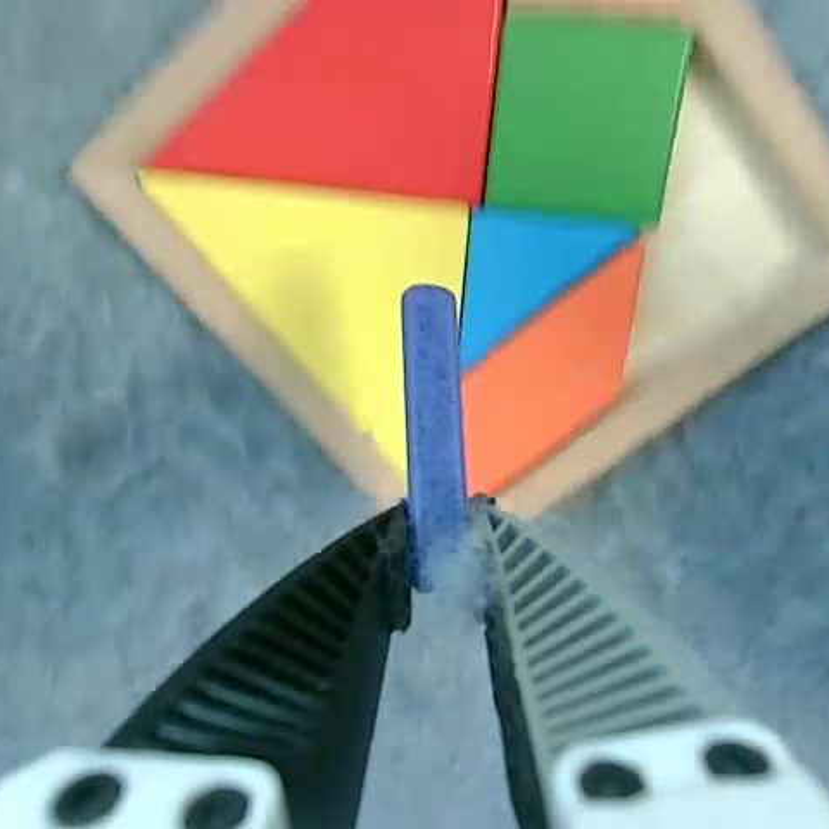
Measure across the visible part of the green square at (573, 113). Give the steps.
Real size: about 3.5 cm
Edge pixels: (494, 102), (675, 128)
Size in pixels = sqrt((675 - 494)^2 + (128 - 102)^2) = 183 px
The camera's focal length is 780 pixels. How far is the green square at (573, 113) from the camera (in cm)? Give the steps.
Distance = focal length * real size / size in pixels = 780 * 3.5 / 183 = 14.9 cm
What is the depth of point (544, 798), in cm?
7.5
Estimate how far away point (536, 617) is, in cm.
10.1
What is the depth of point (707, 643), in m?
0.201
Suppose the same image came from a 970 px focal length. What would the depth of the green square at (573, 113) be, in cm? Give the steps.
Distance = focal length * real size / size in pixels = 970 * 3.5 / 183 = 18.6 cm
